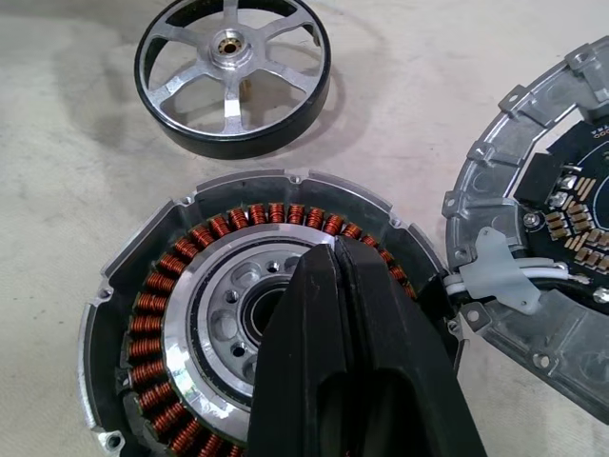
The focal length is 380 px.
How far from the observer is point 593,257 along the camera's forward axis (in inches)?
3.24

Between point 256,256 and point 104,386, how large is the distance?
50 mm

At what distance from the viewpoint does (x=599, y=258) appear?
0.082 metres

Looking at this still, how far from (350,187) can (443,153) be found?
7.6cm

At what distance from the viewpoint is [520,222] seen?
9.6cm

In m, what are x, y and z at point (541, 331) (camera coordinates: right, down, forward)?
(0.054, 0.023, 0.082)

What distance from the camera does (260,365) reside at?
0.065 metres

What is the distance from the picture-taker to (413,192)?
0.159 meters

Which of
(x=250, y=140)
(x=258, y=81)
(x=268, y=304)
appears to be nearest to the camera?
(x=268, y=304)

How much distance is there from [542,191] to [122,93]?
7.17 inches

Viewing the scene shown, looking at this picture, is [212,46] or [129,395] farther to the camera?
[212,46]

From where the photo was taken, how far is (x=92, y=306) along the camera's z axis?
0.095 metres

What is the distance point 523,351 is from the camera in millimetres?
84

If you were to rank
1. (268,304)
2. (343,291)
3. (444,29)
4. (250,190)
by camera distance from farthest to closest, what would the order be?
(444,29), (250,190), (268,304), (343,291)

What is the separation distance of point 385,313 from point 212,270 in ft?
0.189

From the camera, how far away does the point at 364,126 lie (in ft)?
0.595

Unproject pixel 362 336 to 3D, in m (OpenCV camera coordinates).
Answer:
(0.011, 0.018, 0.063)

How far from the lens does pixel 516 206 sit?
0.097 m

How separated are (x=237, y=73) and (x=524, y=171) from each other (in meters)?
0.112

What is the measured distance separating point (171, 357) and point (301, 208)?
2.31 inches

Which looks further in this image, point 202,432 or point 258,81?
point 258,81

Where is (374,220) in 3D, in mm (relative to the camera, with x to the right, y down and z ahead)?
(25, -3, 121)

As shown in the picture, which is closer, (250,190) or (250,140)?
(250,190)
